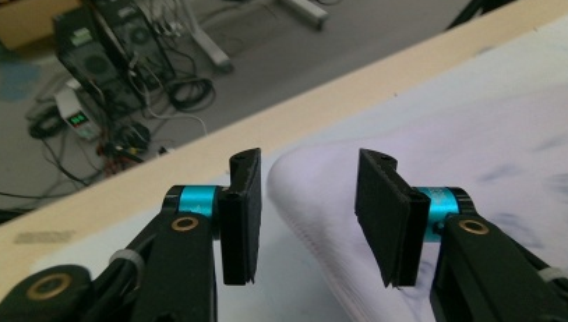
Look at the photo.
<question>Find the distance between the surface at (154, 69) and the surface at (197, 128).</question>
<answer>0.42 metres</answer>
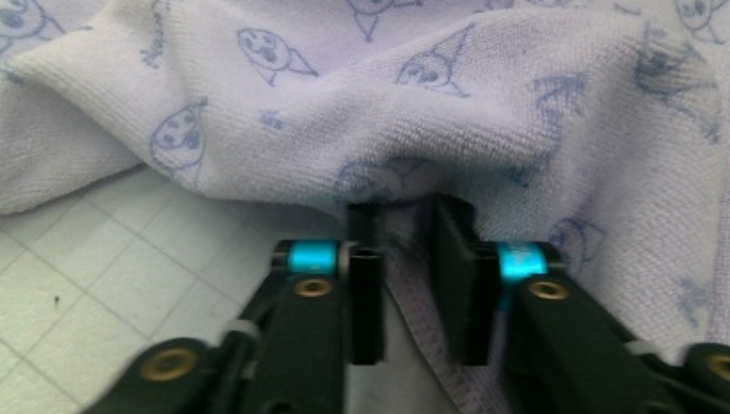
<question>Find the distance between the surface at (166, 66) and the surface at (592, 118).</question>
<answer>0.10 metres</answer>
